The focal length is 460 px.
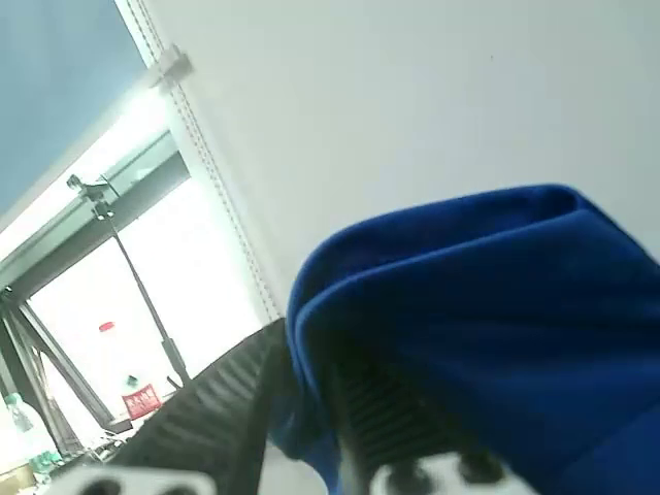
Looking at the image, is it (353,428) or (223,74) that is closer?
(353,428)

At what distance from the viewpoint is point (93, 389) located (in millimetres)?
1398

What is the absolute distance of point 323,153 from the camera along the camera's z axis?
0.643 m

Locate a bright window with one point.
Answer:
[156, 268]

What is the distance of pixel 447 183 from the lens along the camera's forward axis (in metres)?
0.572

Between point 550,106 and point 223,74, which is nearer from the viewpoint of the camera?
point 550,106

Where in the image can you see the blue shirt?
(495, 310)

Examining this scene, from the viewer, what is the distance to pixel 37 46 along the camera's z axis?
1100 millimetres

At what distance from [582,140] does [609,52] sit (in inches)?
3.54

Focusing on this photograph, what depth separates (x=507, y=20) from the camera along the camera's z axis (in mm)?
512

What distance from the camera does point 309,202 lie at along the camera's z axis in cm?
66.6

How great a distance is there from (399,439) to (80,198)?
43.36 inches

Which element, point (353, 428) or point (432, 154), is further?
point (432, 154)

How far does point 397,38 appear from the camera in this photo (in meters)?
0.571

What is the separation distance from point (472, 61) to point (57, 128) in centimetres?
100.0

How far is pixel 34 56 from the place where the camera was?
3.648 feet

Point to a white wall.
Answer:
(413, 103)

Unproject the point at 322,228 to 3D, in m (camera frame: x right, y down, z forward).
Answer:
(-0.009, -0.030, 0.665)

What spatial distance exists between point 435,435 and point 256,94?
0.654m

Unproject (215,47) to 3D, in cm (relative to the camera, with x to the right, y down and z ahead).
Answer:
(-16.8, -29.8, 69.1)
